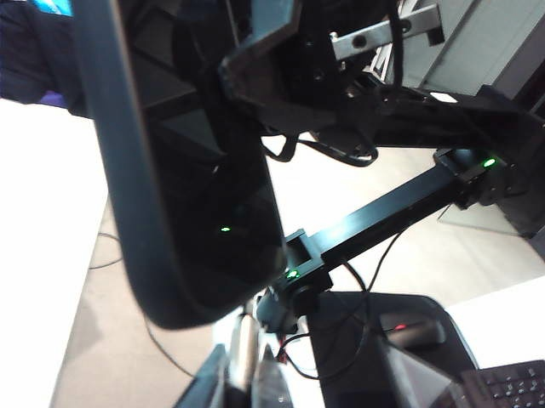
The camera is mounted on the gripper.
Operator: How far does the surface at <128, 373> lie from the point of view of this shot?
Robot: ~121.8 centimetres
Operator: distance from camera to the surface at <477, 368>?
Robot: ~64.4 centimetres
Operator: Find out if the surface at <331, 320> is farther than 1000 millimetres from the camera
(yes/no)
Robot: no
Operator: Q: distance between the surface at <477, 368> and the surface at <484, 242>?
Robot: ~250.5 centimetres
